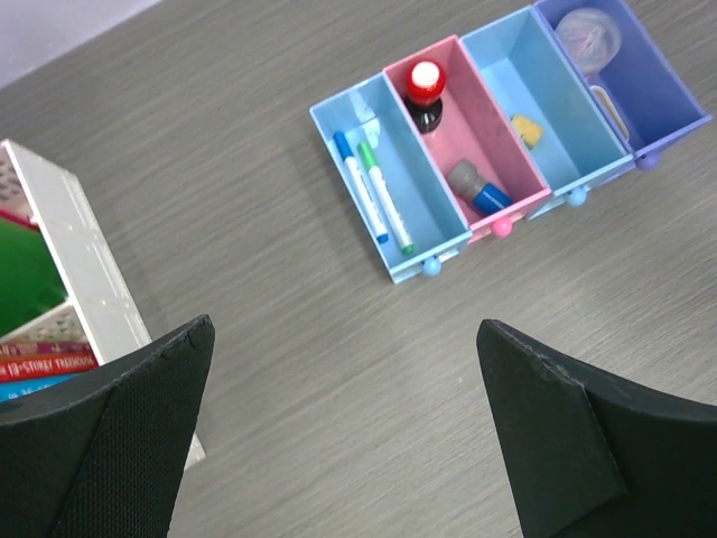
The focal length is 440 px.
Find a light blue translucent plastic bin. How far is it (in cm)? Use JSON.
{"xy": [366, 111], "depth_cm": 43.4}
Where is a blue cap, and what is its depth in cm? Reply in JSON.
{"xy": [342, 145], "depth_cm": 44.5}
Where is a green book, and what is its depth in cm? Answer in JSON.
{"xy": [30, 283], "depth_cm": 40.0}
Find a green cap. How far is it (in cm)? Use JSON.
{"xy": [364, 150], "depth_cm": 44.3}
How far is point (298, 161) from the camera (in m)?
0.458
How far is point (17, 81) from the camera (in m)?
0.493
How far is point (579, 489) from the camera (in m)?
0.086
